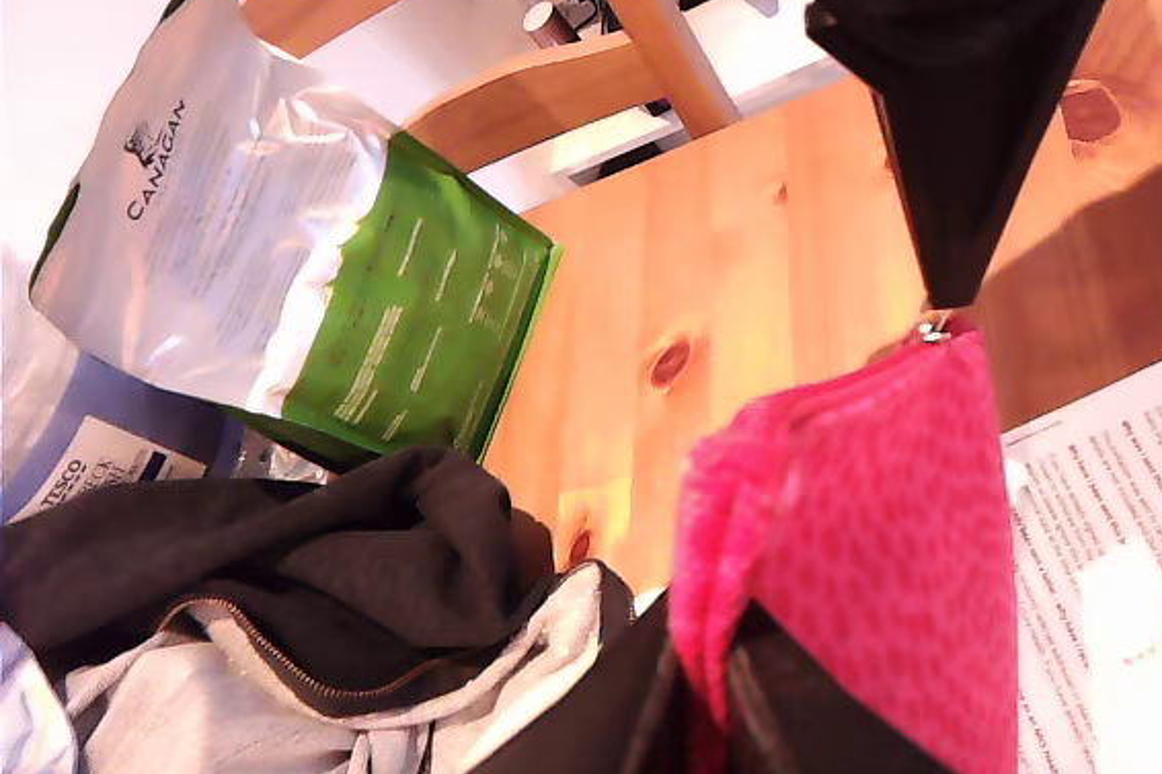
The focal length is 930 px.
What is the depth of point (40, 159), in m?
0.68
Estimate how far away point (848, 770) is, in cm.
8.1
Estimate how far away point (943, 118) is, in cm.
21.2
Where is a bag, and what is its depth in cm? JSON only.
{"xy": [261, 251], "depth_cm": 45.6}
